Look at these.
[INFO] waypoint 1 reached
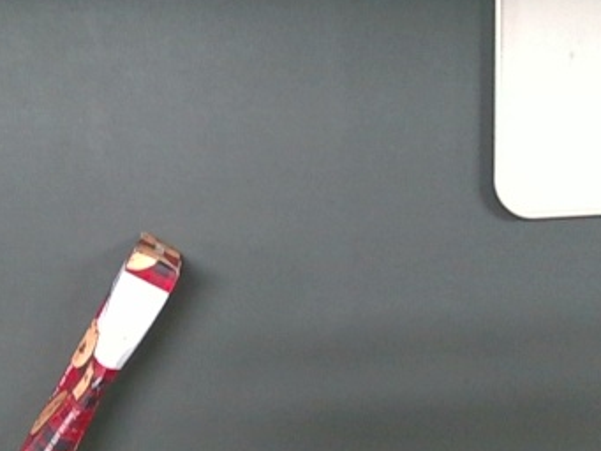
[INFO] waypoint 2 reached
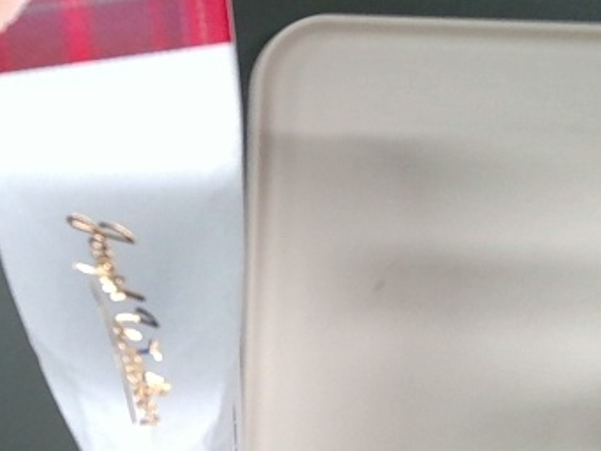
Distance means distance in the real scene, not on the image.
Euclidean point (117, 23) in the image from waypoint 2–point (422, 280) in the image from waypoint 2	28.1 cm
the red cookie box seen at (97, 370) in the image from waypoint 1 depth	50.7 cm
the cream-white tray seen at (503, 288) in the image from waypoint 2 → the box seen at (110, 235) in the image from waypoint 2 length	29.5 cm
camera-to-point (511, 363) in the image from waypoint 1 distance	63.9 cm
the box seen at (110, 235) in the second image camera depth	9.4 cm
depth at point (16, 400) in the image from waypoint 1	59.4 cm
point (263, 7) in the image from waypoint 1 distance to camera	59.2 cm
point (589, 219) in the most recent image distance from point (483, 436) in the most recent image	12.2 cm
